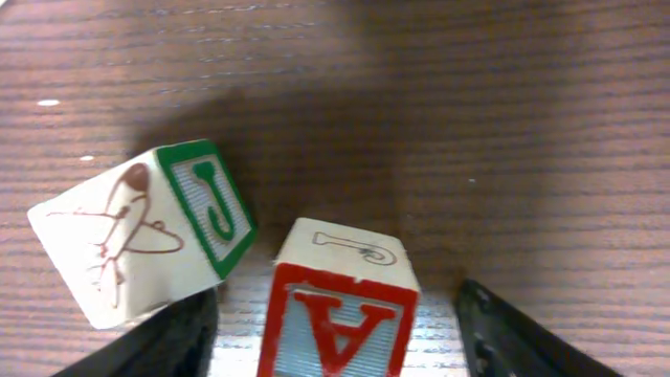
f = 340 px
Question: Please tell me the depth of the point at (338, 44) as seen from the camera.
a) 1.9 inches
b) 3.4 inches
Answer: b)

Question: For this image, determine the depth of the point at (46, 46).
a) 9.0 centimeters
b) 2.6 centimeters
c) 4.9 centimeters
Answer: a)

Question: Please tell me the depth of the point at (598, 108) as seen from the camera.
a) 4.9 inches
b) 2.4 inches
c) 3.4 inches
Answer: c)

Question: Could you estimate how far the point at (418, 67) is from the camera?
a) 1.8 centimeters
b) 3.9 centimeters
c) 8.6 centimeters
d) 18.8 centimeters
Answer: c)

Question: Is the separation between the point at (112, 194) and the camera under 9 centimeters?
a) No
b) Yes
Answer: b)

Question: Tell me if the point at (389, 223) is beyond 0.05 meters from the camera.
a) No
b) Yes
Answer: b)

